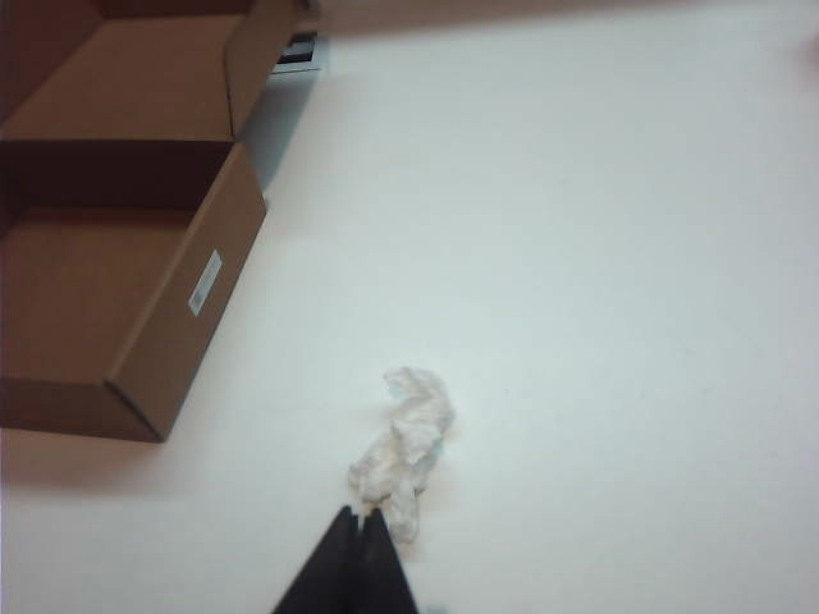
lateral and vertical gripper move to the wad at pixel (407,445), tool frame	0.001m right, 0.139m down
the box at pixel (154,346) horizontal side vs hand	Left
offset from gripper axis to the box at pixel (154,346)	0.130m left, 0.093m down
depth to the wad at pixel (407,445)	0.302m
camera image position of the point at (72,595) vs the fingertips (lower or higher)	Lower
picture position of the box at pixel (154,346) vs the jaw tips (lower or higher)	Higher
